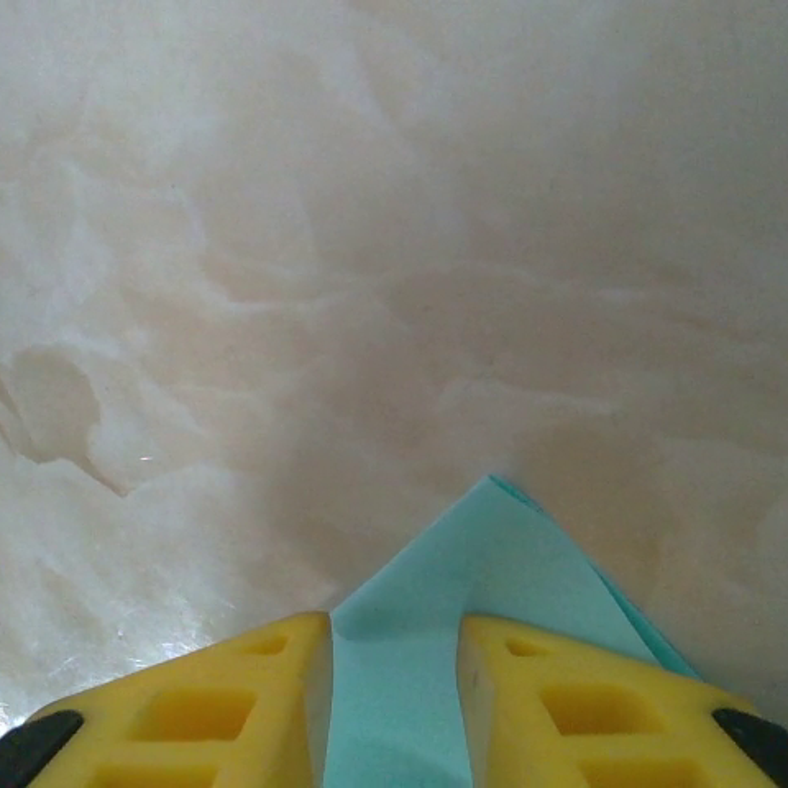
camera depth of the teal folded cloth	10 cm.
